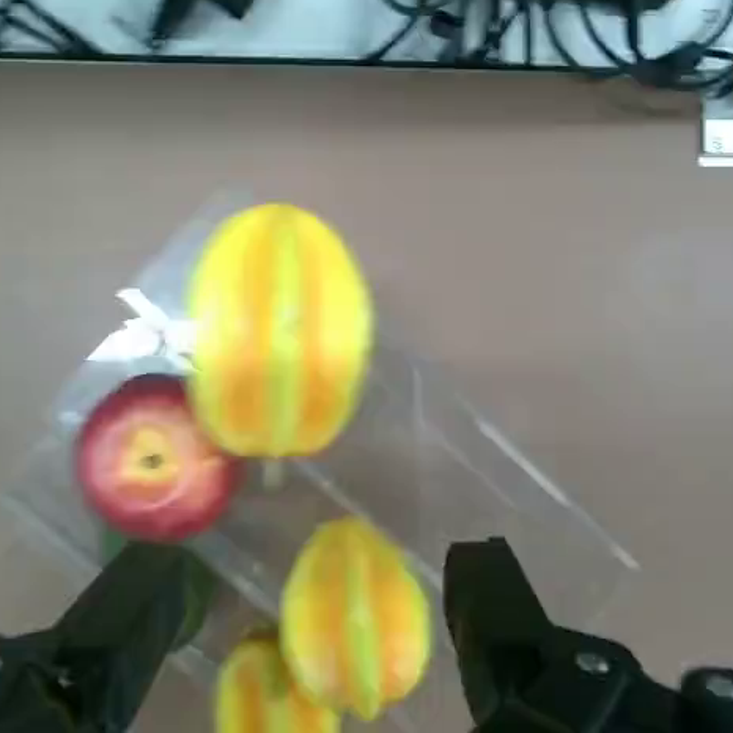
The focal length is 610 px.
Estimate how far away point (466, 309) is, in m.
0.45
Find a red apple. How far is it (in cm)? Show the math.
Pixel: (153, 474)
Opposite edges: (103, 398), (199, 530)
Size in pixels = √((199 - 103)² + (530 - 398)²) = 163 px
Real size ≈ 7.5 cm
Depth = focal length · real size / size in pixels = 610 · 7.5 / 163 = 28.1 cm
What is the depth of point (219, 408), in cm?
23.2
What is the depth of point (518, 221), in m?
0.46
